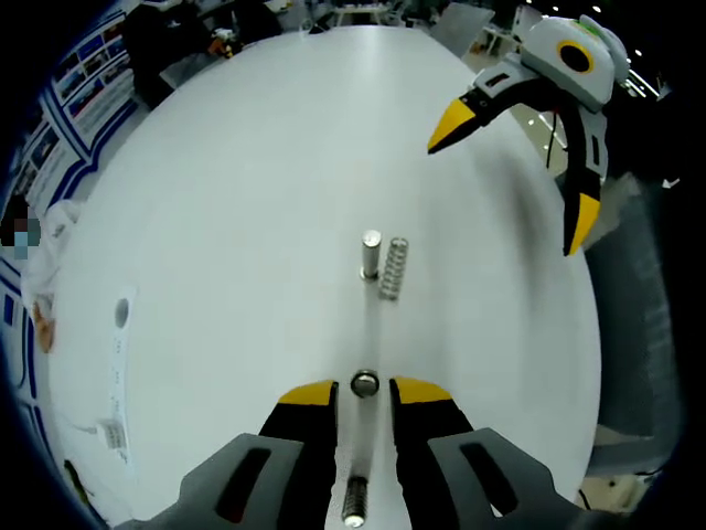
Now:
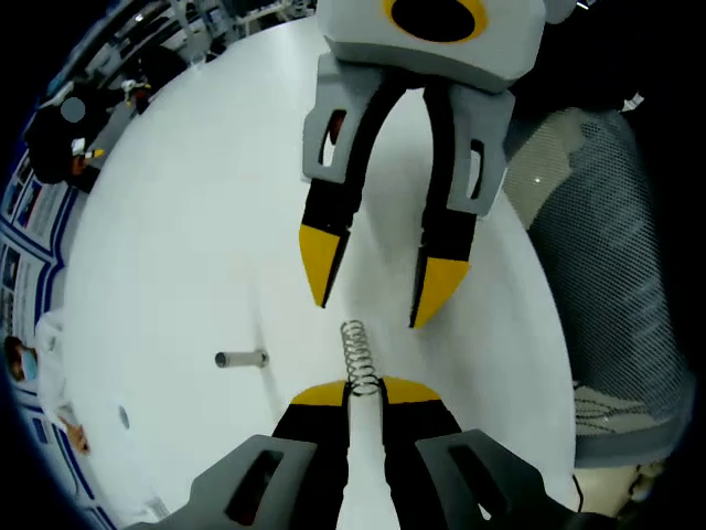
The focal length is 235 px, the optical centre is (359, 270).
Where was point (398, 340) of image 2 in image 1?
[501, 292]
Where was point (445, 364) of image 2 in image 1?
[529, 324]
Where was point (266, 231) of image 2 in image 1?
[398, 173]
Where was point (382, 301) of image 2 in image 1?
[492, 258]
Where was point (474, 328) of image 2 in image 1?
[550, 303]
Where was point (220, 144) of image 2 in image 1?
[345, 96]
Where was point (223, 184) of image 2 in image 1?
[351, 126]
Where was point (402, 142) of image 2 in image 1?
[508, 157]
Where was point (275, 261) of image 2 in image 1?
[405, 197]
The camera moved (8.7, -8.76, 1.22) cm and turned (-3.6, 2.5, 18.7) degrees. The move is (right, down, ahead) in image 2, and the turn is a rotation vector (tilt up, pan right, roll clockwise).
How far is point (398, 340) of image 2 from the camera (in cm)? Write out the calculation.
Match in image 1: (501, 292)
Lens distortion: too large to triangulate
Depth by eye ≈ 17.7 cm
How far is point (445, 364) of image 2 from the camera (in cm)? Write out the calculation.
Match in image 1: (529, 324)
Lens distortion: too large to triangulate
Depth by eye ≈ 16.6 cm
